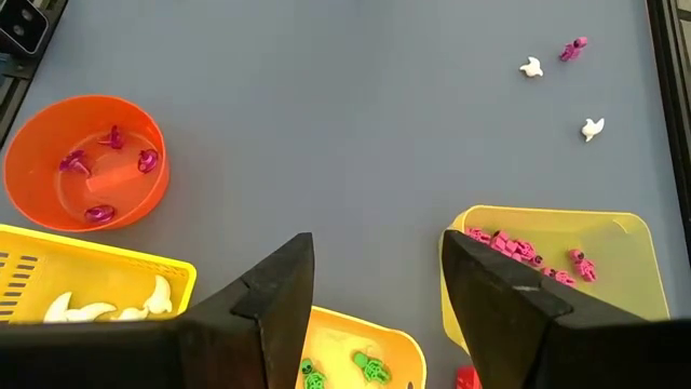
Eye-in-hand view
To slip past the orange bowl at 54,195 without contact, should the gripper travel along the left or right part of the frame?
right
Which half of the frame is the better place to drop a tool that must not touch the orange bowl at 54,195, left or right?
right
